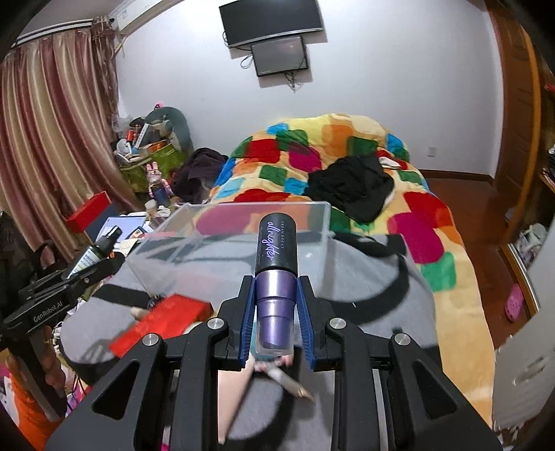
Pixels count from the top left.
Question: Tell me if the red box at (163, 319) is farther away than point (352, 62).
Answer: no

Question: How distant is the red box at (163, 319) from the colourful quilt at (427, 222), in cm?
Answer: Approximately 62.2 centimetres.

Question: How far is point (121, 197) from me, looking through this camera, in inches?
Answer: I'd estimate 62.7 inches.

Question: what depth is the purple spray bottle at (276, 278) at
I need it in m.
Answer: The purple spray bottle at (276, 278) sits about 0.112 metres away.

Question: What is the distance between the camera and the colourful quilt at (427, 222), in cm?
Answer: I'd estimate 47.7 centimetres.

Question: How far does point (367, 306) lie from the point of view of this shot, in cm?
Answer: 22.5 centimetres.

